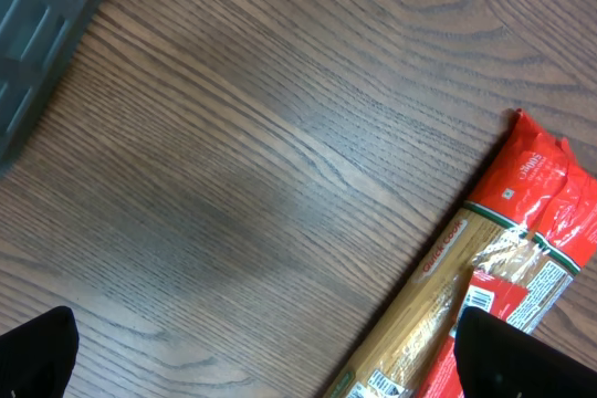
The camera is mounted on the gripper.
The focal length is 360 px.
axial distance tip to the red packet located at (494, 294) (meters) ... 0.091
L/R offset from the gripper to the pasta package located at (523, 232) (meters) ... 0.154 right
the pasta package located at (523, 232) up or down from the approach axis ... down
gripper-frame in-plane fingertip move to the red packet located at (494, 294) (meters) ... 0.136 right; 0.068 down
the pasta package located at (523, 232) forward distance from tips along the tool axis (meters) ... 0.109
